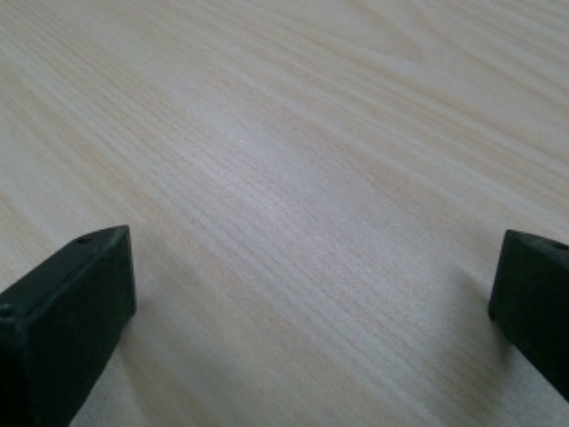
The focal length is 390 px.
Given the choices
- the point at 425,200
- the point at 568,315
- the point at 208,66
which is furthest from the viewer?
the point at 208,66

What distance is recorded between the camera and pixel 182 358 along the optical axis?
0.092 metres

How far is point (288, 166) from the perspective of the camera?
0.391ft

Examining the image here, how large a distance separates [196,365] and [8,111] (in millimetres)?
107

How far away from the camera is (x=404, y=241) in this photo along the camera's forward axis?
10.9 cm

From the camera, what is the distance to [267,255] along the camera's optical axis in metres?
0.105

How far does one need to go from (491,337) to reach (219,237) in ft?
0.244

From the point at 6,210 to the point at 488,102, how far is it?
0.515 feet

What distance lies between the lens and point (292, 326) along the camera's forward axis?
9.7 cm

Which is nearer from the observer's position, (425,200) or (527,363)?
(527,363)

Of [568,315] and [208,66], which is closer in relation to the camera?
[568,315]

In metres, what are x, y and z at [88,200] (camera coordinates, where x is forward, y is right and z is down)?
(0.112, -0.058, -0.004)

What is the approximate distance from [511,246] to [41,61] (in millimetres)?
160

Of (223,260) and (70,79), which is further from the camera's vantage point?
(70,79)

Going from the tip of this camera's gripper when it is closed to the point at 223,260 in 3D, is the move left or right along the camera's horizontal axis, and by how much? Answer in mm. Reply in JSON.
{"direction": "left", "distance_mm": 22}

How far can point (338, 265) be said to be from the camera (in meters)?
0.105

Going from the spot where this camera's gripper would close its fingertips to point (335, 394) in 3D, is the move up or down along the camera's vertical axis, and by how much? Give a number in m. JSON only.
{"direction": "down", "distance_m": 0.035}

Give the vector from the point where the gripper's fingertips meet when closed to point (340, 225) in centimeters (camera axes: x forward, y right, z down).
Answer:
(-0.2, 1.0, -0.3)

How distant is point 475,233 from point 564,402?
44 mm

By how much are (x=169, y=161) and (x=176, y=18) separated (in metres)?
0.069

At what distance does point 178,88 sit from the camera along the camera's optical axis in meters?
0.133

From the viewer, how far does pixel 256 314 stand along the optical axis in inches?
3.86

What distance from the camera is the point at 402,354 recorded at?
0.095 metres

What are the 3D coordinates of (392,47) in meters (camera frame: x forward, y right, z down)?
(0.146, 0.040, -0.062)

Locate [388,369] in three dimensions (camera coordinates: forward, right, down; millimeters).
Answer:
(93, 25, 37)

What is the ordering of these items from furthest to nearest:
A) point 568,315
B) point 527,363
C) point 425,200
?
point 425,200 > point 527,363 > point 568,315

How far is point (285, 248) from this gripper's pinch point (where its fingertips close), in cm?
0.9
